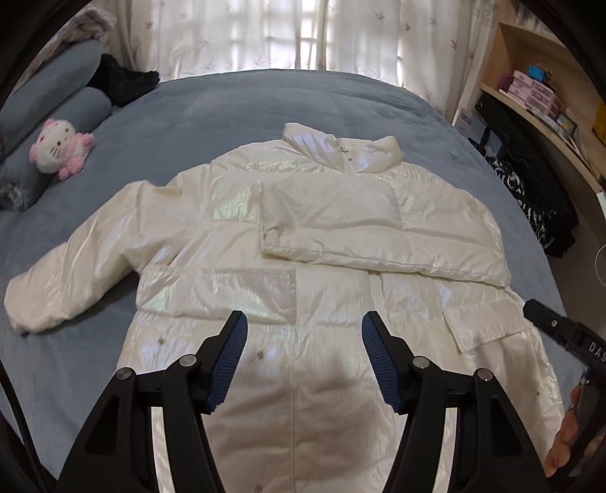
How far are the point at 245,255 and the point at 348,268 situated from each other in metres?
0.116

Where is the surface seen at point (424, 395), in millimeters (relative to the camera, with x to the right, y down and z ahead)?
(38, 43, 57)

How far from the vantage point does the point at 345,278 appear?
25.4 cm

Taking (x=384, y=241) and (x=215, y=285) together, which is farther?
(x=384, y=241)

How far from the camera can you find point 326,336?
21.3 cm

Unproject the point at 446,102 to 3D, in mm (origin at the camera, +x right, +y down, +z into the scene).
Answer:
(776, -830, 880)

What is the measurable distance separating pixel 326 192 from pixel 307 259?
0.306ft

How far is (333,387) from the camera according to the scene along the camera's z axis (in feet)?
0.600

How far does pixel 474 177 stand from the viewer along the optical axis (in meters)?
0.488

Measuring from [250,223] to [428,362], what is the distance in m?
0.263

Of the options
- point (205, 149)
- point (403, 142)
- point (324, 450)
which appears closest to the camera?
point (324, 450)

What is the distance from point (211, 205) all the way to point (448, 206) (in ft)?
1.144

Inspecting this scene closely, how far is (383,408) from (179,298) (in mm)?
224

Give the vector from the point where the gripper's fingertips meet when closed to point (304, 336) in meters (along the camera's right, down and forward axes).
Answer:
(0.002, 0.039, 0.081)

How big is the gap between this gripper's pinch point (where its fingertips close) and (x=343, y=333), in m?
0.102

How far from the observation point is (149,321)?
0.203m

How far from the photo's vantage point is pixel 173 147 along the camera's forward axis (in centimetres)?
43.5

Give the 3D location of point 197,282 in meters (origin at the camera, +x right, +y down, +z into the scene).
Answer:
(-0.107, 0.026, 0.223)

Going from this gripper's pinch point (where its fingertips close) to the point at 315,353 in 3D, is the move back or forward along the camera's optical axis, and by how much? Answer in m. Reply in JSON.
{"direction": "forward", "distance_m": 0.072}

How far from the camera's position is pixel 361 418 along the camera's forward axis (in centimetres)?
16.4

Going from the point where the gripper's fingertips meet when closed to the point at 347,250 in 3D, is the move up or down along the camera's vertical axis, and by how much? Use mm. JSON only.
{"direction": "up", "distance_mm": 42}

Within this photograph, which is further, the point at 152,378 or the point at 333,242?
the point at 333,242

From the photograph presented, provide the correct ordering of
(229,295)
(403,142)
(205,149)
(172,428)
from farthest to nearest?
(403,142) > (205,149) > (229,295) > (172,428)

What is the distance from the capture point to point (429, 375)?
0.065 metres

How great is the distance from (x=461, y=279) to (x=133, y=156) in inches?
27.31

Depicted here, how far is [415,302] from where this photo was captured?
243mm

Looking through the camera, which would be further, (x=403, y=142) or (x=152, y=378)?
(x=403, y=142)
